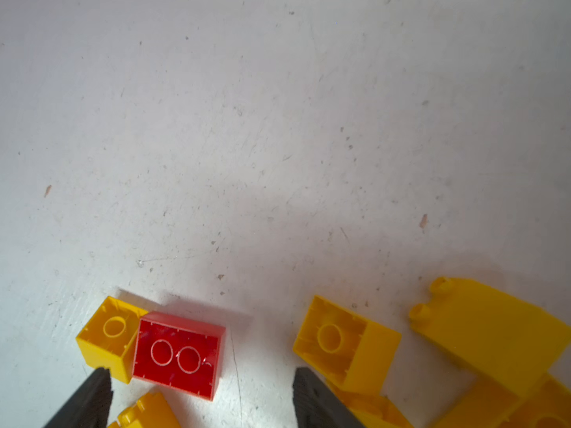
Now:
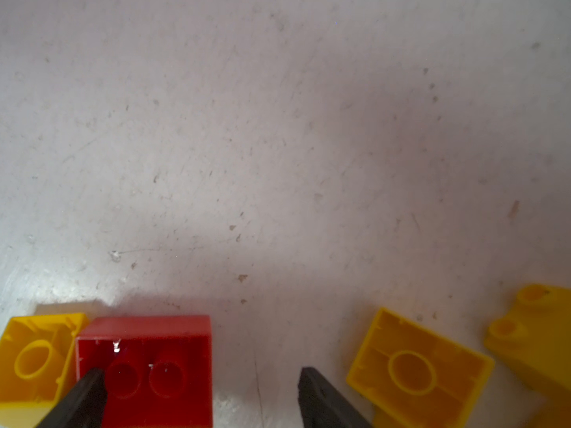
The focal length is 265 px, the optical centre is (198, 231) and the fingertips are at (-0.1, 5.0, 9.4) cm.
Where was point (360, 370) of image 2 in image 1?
[300, 340]
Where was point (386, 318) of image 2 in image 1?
[317, 301]
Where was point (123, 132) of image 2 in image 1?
[145, 186]
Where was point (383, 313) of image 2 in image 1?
[315, 298]
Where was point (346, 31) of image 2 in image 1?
[283, 110]
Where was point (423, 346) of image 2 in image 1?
[338, 319]
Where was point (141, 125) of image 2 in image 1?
[156, 181]
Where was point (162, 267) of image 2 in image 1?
[169, 270]
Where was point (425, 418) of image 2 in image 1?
[336, 369]
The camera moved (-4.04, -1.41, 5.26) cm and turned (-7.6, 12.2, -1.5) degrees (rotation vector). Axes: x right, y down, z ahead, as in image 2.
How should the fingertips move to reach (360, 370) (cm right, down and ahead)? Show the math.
In image 1: (300, 340)
Lens distortion: small
With the camera's turn undone = (300, 340) rotated by (7.6, -12.2, 1.5) degrees = (234, 298)
Shift in x = 234 - 360 = -126 px
Pixels from centre = 234 - 198 = 36 px
Depth = (focal length * move right - pixels from centre * move ahead) / shift = (265 * (-4.04) - 36 * 5.26) / (-126) = (-1070.6 - 189.36) / (-126) = -1259.96 / (-126) = 10.0 cm
Right of the camera ~ 6.2 cm
Down from the camera ~ 4.9 cm
Offset = (right, down, depth) - fingertips = (6.2, 4.9, 10.0) - (-0.1, 5.0, 9.4) = (6.3, -0.1, 0.6) cm
Is that point where the fingertips would close? no
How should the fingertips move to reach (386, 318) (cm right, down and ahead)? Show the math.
In image 1: (317, 301)
Lens distortion: small
With the camera's turn undone = (317, 301) rotated by (7.6, -12.2, 1.5) degrees = (251, 263)
Shift in x = 251 - 386 = -135 px
Pixels from centre = 251 - 198 = 53 px
Depth = (focal length * move right - pixels from centre * move ahead) / shift = (265 * (-4.04) - 53 * 5.26) / (-135) = (-1070.6 - 278.78) / (-135) = -1349.38 / (-135) = 10.0 cm
Right of the camera ~ 7.1 cm
Down from the camera ~ 3.1 cm
Offset = (right, down, depth) - fingertips = (7.1, 3.1, 10.0) - (-0.1, 5.0, 9.4) = (7.2, -1.9, 0.6) cm
Is that point where the fingertips would close? no
